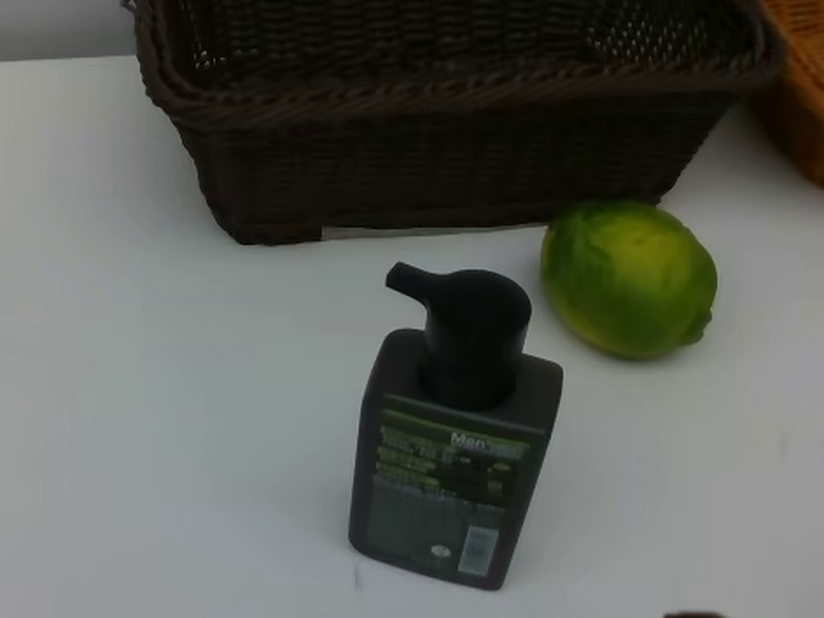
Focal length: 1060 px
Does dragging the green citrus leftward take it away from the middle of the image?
no
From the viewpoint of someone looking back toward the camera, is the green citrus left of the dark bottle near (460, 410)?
yes
